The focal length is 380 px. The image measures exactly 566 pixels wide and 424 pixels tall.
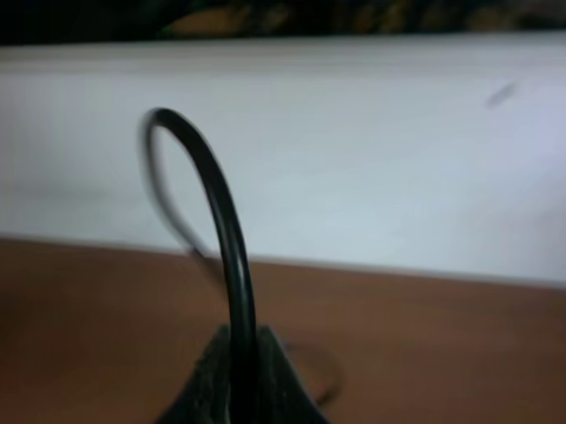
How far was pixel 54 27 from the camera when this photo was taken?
632mm

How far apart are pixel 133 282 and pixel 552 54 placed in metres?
0.725

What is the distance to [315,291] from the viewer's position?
685mm

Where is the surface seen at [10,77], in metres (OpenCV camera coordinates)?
(-0.454, -0.225, 0.591)

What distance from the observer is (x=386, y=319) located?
0.636m

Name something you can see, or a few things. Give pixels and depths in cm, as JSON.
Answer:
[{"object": "white wall", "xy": [405, 165], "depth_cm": 60.8}]

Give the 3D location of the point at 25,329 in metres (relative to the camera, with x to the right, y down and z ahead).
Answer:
(-0.442, 0.202, 0.613)

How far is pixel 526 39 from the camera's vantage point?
0.516 meters

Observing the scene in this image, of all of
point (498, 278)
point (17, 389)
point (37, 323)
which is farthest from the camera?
point (498, 278)

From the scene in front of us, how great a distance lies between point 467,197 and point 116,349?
0.605 meters

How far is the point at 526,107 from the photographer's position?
54.0 cm

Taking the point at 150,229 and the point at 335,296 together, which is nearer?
the point at 335,296

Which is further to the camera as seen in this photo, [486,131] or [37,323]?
[37,323]

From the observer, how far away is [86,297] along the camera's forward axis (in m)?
0.672

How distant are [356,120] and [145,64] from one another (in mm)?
328

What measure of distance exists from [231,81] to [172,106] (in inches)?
4.22

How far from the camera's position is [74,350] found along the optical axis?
58.3 cm

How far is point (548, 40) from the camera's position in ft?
1.675
